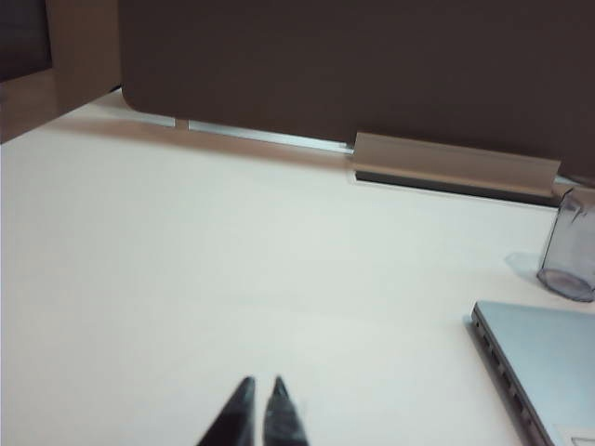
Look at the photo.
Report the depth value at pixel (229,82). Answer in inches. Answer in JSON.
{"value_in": 28.7}
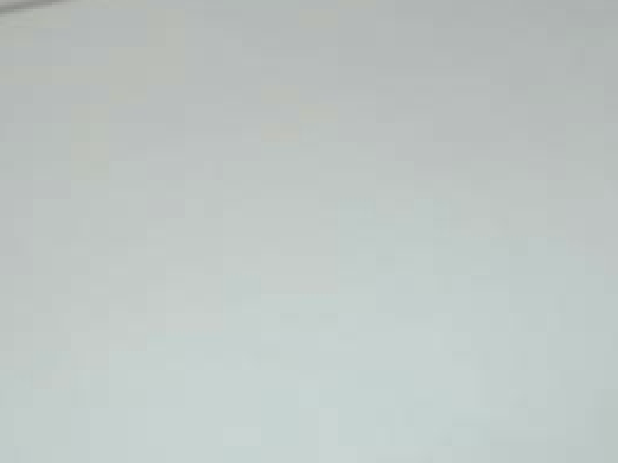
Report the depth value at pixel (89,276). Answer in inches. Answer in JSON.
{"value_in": 10.3}
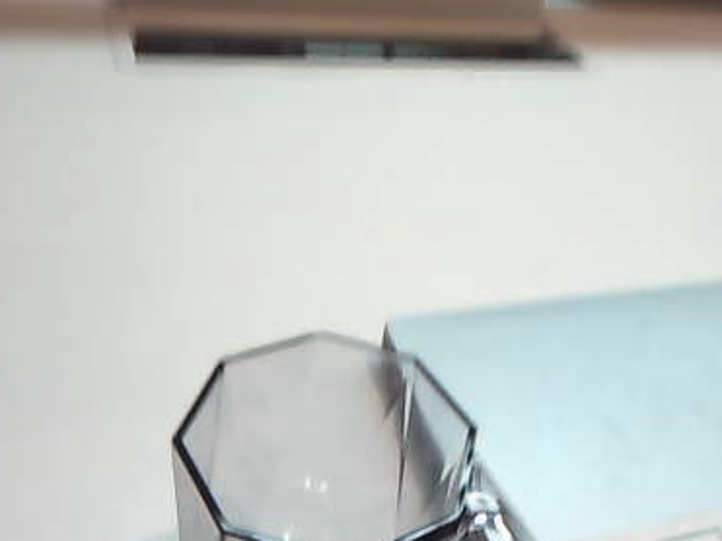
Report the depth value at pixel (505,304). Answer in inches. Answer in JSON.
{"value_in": 16.9}
